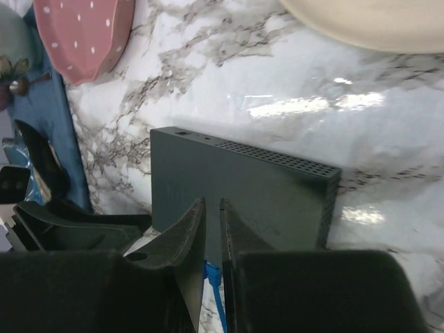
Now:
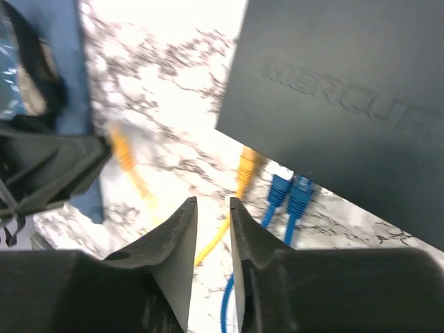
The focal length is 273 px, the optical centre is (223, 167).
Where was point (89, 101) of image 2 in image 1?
[86, 186]
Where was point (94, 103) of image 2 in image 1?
[90, 186]
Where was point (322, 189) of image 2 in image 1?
hidden
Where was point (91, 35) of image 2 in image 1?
[81, 136]
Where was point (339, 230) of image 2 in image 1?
hidden
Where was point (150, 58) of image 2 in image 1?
[121, 152]
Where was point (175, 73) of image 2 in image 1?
[138, 162]
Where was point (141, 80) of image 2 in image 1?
[118, 168]
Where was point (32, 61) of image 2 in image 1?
[41, 159]
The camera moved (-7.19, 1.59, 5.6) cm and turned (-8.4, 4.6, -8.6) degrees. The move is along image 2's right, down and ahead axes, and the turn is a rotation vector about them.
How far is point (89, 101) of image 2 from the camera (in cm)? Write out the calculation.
Same point in image 1: (86, 186)
Lens distortion: small
Without the rotation = (86, 186) rotated by (8.4, -4.6, 8.6) degrees = (58, 122)
Parallax in x = 58 - 89 = -31 px
Pixels from centre = 58 - 223 = -165 px
Depth = (focal length * move right - pixels from centre * move ahead) / parallax = (273 * (-7.19) - (-165) * 5.6) / (-31) = (-1962.87 - (-924)) / (-31) = -1038.87 / (-31) = 33.5 cm
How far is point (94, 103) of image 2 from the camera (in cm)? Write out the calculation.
Same point in image 1: (90, 186)
Lens distortion: small
Without the rotation = (90, 186) rotated by (8.4, -4.6, 8.6) degrees = (62, 123)
Parallax in x = 62 - 94 = -32 px
Pixels from centre = 62 - 223 = -161 px
Depth = (focal length * move right - pixels from centre * move ahead) / parallax = (273 * (-7.19) - (-161) * 5.6) / (-32) = (-1962.87 - (-901.6)) / (-32) = -1061.27 / (-32) = 33.2 cm
